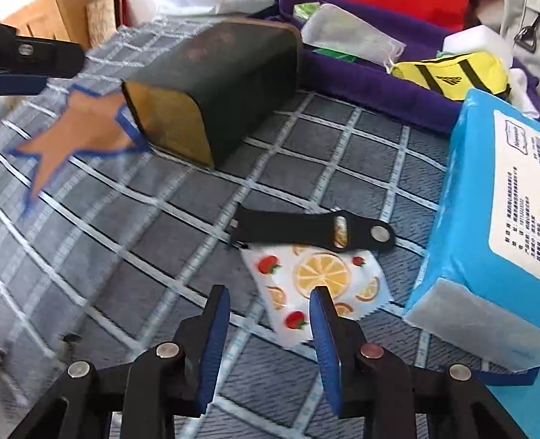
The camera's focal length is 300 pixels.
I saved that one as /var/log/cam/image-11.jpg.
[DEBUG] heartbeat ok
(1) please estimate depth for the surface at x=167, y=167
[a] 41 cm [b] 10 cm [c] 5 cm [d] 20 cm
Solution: [d]
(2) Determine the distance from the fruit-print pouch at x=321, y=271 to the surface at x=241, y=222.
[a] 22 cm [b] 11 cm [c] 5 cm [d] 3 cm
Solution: [c]
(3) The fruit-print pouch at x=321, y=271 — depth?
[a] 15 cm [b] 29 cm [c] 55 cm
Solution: [a]
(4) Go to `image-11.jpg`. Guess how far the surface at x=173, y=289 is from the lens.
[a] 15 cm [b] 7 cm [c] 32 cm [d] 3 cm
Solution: [a]
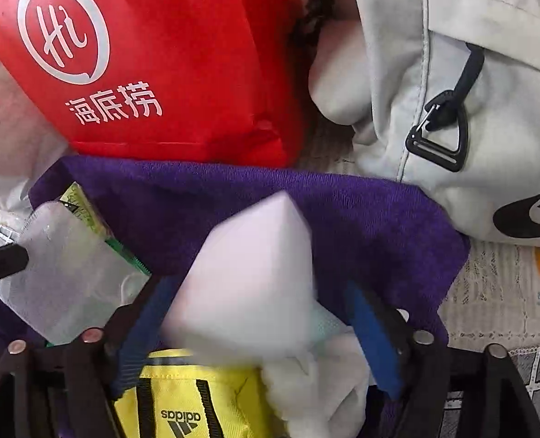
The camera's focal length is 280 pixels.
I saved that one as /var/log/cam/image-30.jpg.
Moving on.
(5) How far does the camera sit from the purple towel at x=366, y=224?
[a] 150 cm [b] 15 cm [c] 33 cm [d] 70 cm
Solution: [b]
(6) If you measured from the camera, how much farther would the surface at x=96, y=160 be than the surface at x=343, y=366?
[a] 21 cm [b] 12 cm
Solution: [b]
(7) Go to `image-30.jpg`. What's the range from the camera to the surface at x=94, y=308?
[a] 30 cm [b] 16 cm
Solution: [b]
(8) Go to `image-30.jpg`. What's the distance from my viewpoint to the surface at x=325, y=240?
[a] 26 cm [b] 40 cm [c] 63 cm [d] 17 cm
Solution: [d]
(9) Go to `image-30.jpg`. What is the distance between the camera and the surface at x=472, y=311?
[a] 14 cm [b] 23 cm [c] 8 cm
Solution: [a]
